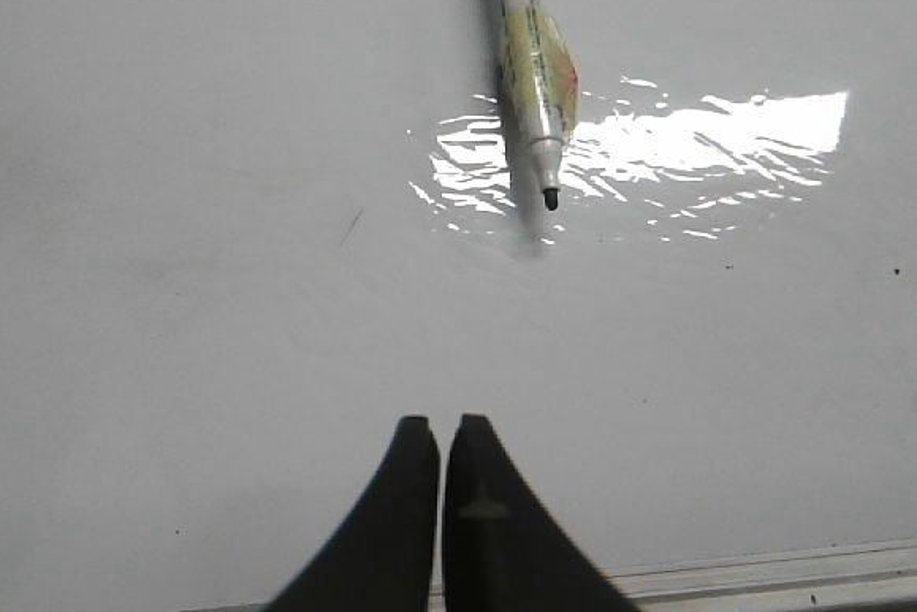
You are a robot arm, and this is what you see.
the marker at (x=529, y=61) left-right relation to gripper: right
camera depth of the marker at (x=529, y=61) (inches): 11.4
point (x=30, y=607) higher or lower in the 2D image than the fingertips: lower
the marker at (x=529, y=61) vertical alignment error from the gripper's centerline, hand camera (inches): up 1.4
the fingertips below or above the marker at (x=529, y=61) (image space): below
